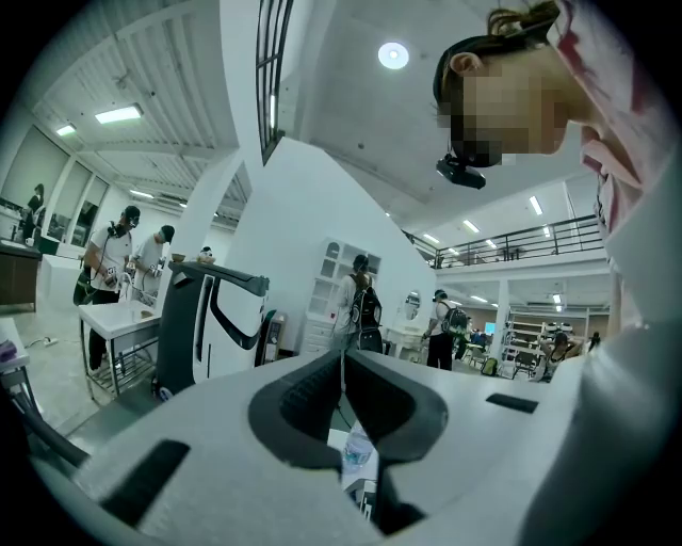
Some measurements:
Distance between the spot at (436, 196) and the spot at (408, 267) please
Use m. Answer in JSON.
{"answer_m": 4.88}
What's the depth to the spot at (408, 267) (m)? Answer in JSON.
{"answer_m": 2.97}
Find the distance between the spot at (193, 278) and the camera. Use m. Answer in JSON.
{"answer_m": 0.79}
